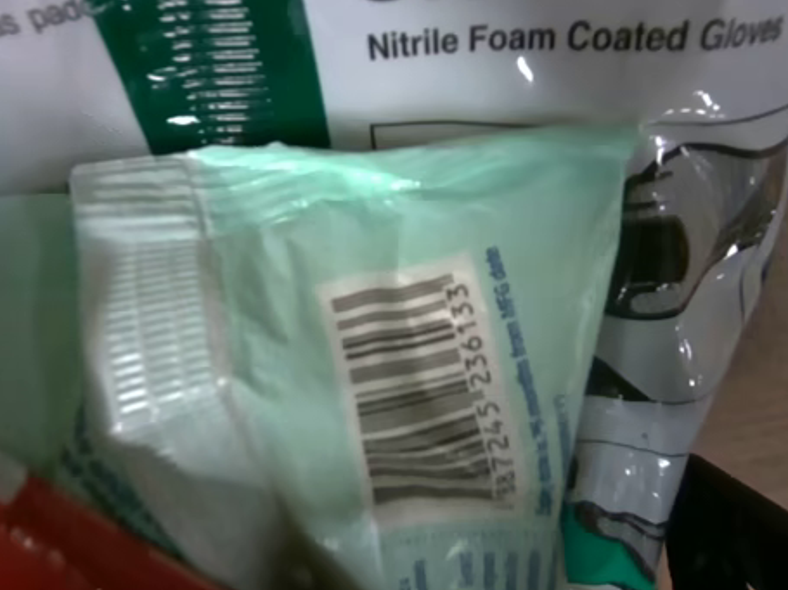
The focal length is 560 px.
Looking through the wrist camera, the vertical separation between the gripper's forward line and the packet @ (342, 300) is 2 inches up.
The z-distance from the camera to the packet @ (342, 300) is 2 inches.
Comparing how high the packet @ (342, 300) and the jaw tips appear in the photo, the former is higher.
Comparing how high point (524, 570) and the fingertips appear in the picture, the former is lower.
